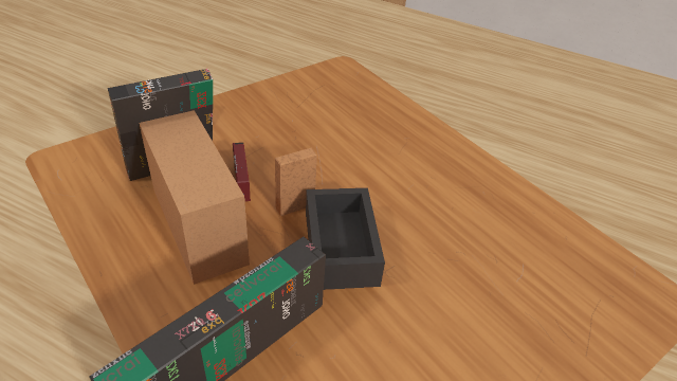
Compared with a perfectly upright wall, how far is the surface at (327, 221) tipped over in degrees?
90
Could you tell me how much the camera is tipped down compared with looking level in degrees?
42
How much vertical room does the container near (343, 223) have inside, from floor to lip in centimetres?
2.0
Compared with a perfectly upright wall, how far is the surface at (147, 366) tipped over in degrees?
90
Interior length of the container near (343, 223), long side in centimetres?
6.2
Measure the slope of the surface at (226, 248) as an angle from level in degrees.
90
